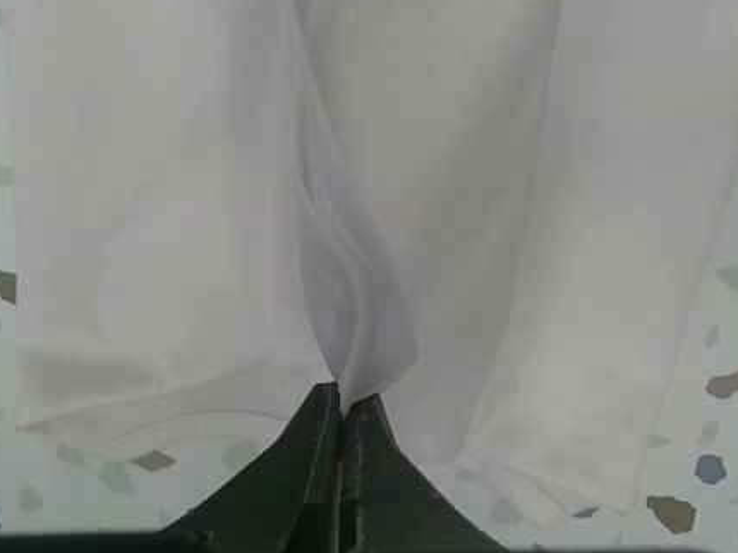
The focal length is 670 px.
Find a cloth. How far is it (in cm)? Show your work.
Location: (393, 133)
Edge pixels: (16, 196), (726, 196)
Size in pixels = 726 − 16 = 710 px
Real size ≈ 24.4 cm
Distance from the camera = focal length × real size ÷ size in pixels = 670 × 24.4 ÷ 710 = 23.0 cm
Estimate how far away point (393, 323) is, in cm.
16.8
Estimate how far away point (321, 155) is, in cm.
21.0
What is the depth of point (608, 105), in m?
0.21
